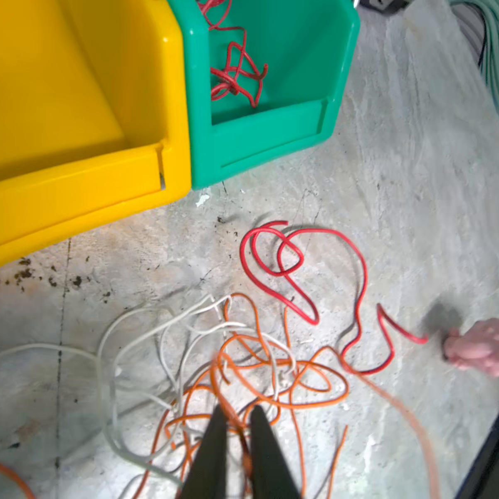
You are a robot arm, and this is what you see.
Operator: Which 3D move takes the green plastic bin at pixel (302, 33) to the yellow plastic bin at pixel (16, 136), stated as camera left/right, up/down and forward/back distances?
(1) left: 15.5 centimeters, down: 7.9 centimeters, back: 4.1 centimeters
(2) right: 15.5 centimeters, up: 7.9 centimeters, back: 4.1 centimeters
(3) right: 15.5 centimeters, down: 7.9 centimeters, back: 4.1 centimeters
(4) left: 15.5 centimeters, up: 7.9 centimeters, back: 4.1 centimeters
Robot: (1) left: 15.5 centimeters, down: 7.9 centimeters, back: 4.1 centimeters
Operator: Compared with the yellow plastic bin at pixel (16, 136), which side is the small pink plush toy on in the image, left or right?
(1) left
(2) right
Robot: (2) right
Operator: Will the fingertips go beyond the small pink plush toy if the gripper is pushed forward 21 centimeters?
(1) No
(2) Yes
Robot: (2) Yes
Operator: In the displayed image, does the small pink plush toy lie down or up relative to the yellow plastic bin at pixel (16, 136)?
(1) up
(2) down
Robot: (2) down
